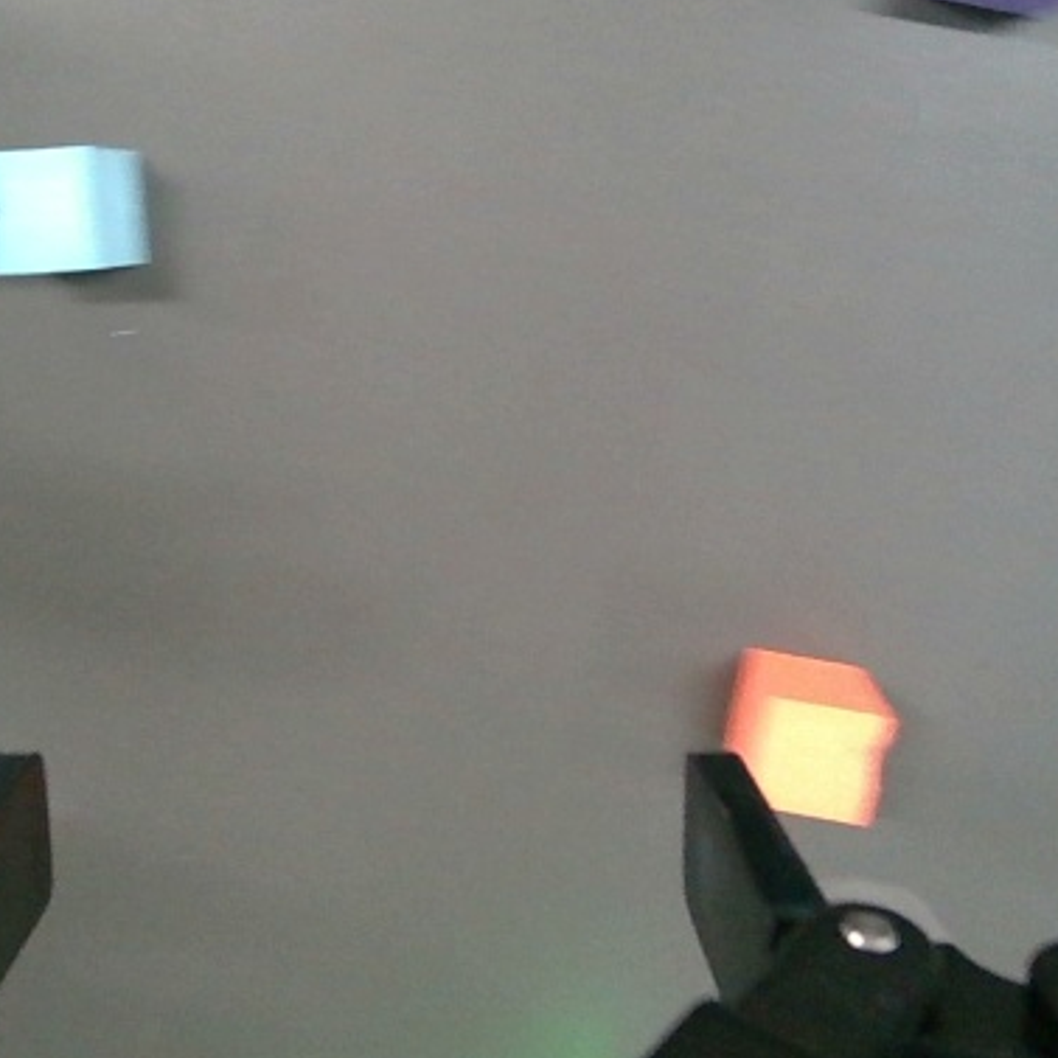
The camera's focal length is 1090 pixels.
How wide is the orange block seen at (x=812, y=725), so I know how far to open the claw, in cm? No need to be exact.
8 centimetres
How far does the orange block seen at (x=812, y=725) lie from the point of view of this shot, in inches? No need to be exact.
22 inches
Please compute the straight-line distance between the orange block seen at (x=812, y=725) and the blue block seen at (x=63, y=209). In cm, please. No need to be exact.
47 centimetres
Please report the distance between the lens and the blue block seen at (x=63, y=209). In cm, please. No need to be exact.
56 centimetres
